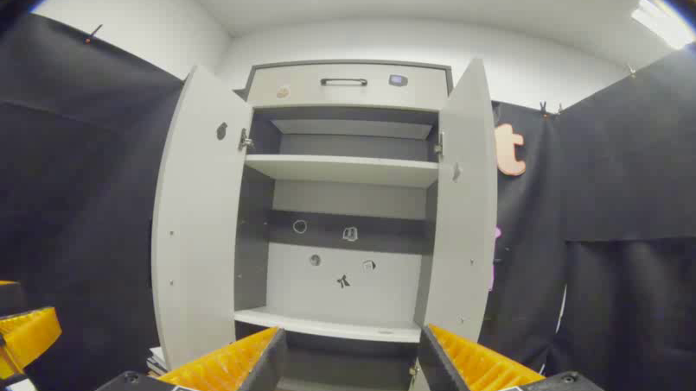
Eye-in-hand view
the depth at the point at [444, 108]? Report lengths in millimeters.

approx. 573 mm

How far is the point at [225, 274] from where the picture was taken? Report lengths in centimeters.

approx. 57.4 cm

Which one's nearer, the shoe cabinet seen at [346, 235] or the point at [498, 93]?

the shoe cabinet seen at [346, 235]

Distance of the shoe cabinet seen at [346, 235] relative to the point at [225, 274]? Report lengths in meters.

approx. 0.386 m

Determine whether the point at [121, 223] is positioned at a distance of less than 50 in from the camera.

yes

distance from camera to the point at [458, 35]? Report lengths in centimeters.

approx. 154.2 cm

